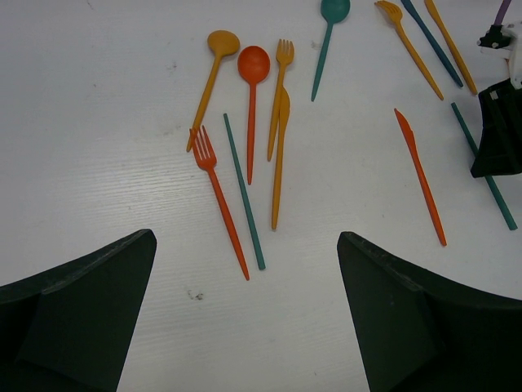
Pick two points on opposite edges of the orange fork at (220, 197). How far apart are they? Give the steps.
Physical span ≈ 16.8 cm
Opposite edges: (194, 129), (247, 268)
Apparent span = √((247 - 194)² + (268 - 129)²) = 149 px
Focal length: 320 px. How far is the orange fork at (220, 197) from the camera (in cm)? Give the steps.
Depth = focal length · physical span / apparent span = 320 · 16.8 / 149 = 36.1 cm
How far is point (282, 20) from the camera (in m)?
0.430
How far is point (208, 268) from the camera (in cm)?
33.4
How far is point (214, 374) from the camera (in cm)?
31.0
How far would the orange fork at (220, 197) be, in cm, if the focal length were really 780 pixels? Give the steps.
Depth = focal length · physical span / apparent span = 780 · 16.8 / 149 = 87.9 cm
